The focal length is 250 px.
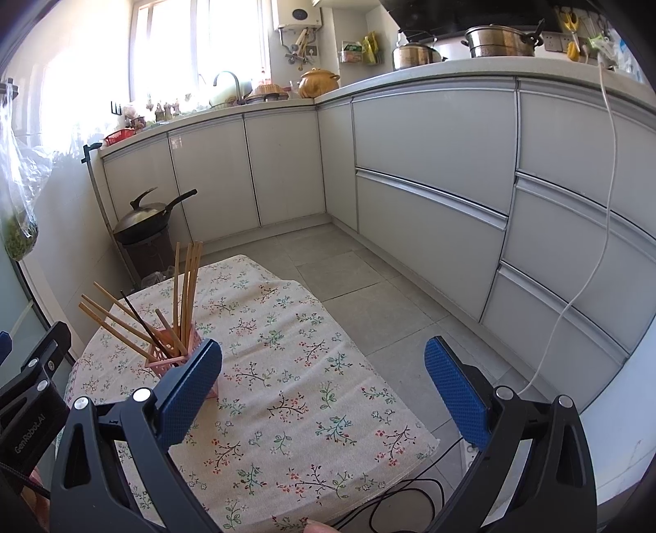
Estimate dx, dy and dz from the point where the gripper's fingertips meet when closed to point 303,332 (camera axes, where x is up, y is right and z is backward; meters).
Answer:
(-0.072, -0.037, -0.308)

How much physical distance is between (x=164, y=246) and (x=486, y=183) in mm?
1238

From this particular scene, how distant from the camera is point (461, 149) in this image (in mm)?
516

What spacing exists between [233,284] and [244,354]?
0.707 feet

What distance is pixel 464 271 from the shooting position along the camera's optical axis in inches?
25.29

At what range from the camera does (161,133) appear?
92.7 cm

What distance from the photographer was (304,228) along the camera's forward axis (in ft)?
4.981

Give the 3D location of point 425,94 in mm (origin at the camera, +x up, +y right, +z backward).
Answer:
(494, 284, -535)

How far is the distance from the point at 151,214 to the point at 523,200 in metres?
1.267

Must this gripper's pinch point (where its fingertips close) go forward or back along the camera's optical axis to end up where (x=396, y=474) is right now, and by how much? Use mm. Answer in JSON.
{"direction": "forward", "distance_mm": 85}

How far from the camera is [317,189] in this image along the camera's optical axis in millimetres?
1422

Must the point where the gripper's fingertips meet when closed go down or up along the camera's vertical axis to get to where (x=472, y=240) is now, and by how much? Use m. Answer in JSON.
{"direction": "up", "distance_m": 0.117}

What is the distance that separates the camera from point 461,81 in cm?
41.1

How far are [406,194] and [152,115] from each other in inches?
69.33

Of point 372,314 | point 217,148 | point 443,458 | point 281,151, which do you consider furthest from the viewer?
point 281,151

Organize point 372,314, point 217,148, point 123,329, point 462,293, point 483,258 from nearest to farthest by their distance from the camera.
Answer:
point 123,329 → point 483,258 → point 462,293 → point 372,314 → point 217,148

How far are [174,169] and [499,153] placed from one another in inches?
52.43

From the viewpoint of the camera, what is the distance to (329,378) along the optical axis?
349mm

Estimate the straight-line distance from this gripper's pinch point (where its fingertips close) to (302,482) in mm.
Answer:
227

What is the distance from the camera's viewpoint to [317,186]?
55.60 inches

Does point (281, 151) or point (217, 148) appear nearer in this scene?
point (217, 148)

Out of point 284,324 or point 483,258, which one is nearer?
point 284,324

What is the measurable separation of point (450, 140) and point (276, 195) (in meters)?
1.009

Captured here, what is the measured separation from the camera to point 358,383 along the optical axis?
33.6 cm

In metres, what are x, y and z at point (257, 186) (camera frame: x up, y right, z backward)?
(0.458, -0.356, -1.277)

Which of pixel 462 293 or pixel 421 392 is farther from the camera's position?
pixel 462 293

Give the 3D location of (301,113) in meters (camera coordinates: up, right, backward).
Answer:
(0.846, -0.121, -1.162)
